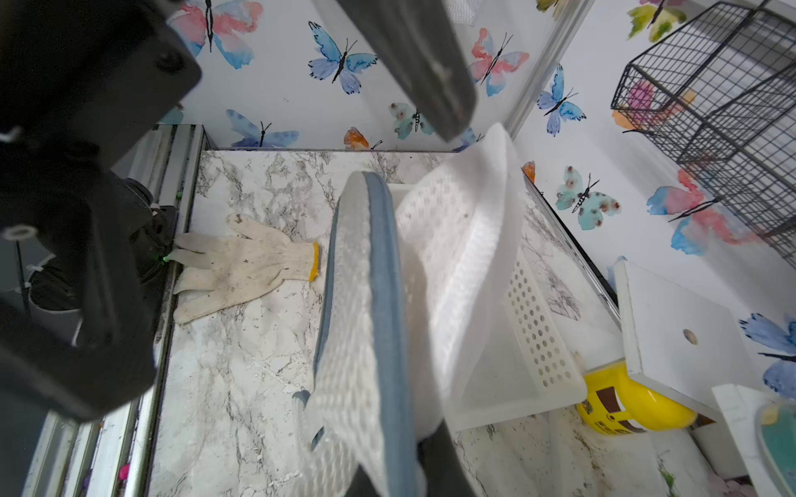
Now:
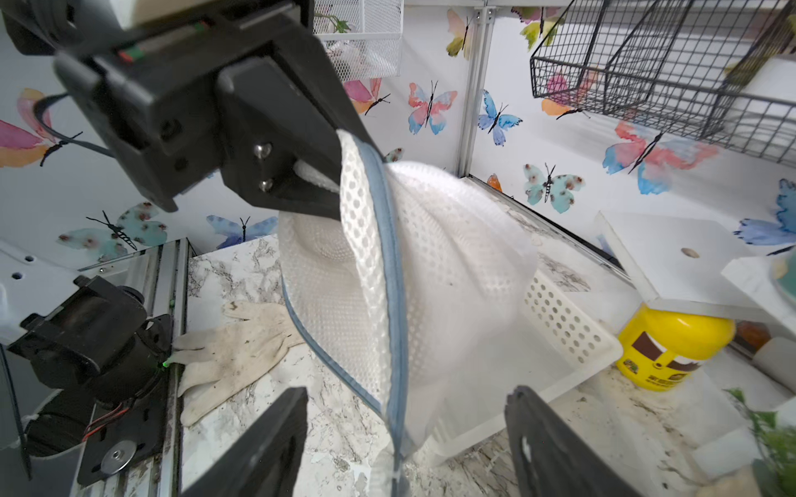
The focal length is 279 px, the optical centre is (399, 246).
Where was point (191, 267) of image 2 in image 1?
[203, 161]
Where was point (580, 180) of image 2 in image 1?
[616, 206]
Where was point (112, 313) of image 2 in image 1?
[119, 206]
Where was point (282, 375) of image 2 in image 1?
[273, 304]
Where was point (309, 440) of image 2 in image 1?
[285, 372]
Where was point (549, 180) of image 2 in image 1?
[585, 193]
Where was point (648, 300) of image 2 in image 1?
[630, 368]
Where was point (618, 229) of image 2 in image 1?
[633, 287]
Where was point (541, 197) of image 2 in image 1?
[570, 206]
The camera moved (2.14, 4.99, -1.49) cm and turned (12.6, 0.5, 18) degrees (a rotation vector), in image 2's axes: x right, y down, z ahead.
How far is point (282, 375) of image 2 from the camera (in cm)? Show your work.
Match in image 1: (273, 304)
Lens distortion: small, but non-square pixels can throw off triangulation
Depth by eye ≈ 38.2 cm
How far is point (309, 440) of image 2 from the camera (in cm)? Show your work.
Match in image 1: (285, 372)
Lens distortion: small, but non-square pixels can throw off triangulation
Depth by eye ≈ 32.5 cm
